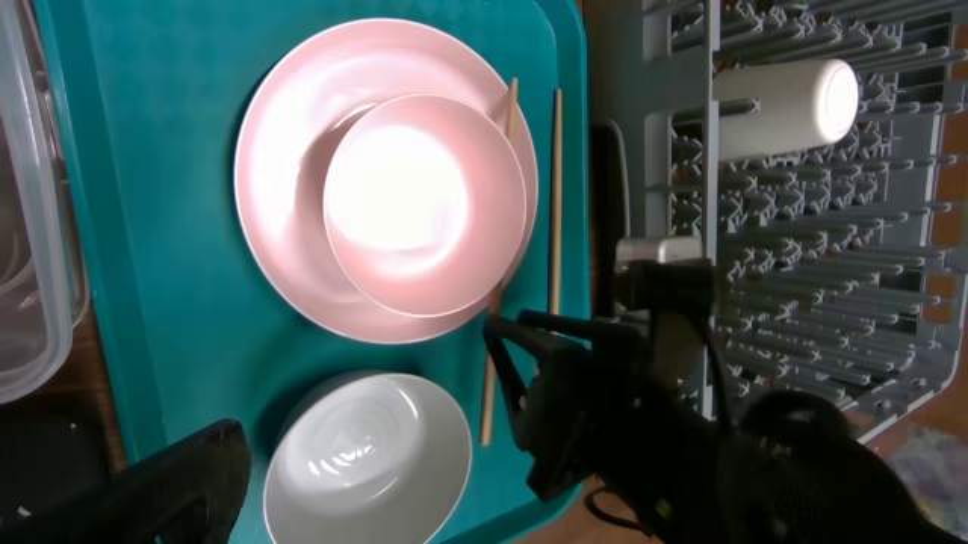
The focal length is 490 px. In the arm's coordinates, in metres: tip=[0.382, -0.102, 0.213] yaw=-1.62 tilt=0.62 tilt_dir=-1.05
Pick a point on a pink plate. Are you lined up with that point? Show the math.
Pink plate: pixel (371, 61)
Going straight down, the gripper lands at: (294, 292)
Gap right in the image ≈ 0.049 m
Gap up in the image ≈ 0.128 m
Image right, in the arm's axes = (cos(yaw), sin(yaw)) = (cos(-1.62), sin(-1.62)) = (-0.049, -0.999)
Image up, in the arm's axes = (-sin(yaw), cos(yaw)) = (0.999, -0.049)
Move = gap right · image right + gap up · image up = 0.049 · (-0.049, -0.999) + 0.128 · (0.999, -0.049) = (0.125, -0.055) m
New position = tip + move = (0.382, -0.102) + (0.125, -0.055) = (0.507, -0.157) m
Distance to move = √(0.125² + (-0.055)²) = 0.137 m
Lined up (within 0.02 m)? 0.137 ≥ 0.02, so no
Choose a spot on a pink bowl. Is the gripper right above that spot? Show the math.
Pink bowl: pixel (425, 212)
Going straight down, the gripper lands at: (294, 292)
Gap right in the image ≈ 0.084 m
Gap up in the image ≈ 0.042 m
Image right, in the arm's axes = (cos(yaw), sin(yaw)) = (cos(-1.62), sin(-1.62)) = (-0.049, -0.999)
Image up, in the arm's axes = (-sin(yaw), cos(yaw)) = (0.999, -0.049)
Move = gap right · image right + gap up · image up = 0.084 · (-0.049, -0.999) + 0.042 · (0.999, -0.049) = (0.038, -0.086) m
New position = tip + move = (0.382, -0.102) + (0.038, -0.086) = (0.420, -0.188) m
Distance to move = √(0.038² + (-0.086)²) = 0.094 m
Lined up (within 0.02 m)? 0.094 ≥ 0.02, so no
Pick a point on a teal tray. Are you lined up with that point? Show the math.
Teal tray: pixel (159, 62)
Going straight down, the gripper lands at: (294, 292)
Gap right in the image ≈ -0.055 m
Gap up in the image ≈ 0.114 m
Image right, in the arm's axes = (cos(yaw), sin(yaw)) = (cos(-1.62), sin(-1.62)) = (-0.049, -0.999)
Image up, in the arm's axes = (-sin(yaw), cos(yaw)) = (0.999, -0.049)
Move = gap right · image right + gap up · image up = -0.055 · (-0.049, -0.999) + 0.114 · (0.999, -0.049) = (0.117, 0.049) m
New position = tip + move = (0.382, -0.102) + (0.117, 0.049) = (0.499, -0.053) m
Distance to move = √(0.117² + 0.049²) = 0.127 m
Lined up (within 0.02 m)? 0.127 ≥ 0.02, so no
